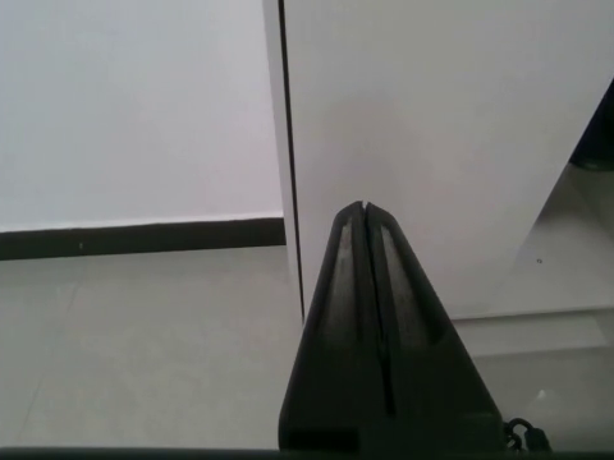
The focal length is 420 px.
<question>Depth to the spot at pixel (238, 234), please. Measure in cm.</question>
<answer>65.3 cm</answer>
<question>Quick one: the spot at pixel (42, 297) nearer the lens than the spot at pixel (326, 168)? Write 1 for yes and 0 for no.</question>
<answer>0</answer>
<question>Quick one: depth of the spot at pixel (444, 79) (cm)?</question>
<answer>25.3 cm</answer>
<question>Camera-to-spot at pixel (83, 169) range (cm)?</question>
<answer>57.5 cm</answer>
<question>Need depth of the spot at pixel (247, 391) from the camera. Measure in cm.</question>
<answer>54.4 cm</answer>
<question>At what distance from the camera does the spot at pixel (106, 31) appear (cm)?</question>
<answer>45.6 cm</answer>
